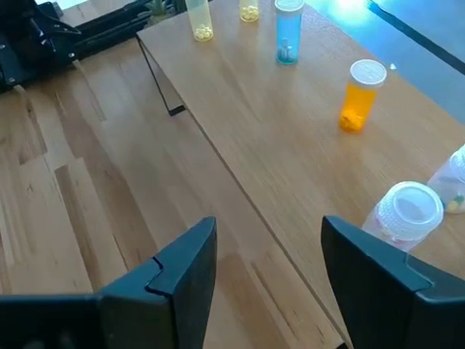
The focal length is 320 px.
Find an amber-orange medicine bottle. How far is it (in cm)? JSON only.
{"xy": [368, 72], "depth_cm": 23.2}
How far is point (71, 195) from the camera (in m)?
0.44
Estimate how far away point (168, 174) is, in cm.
44.4
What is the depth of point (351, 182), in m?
0.26
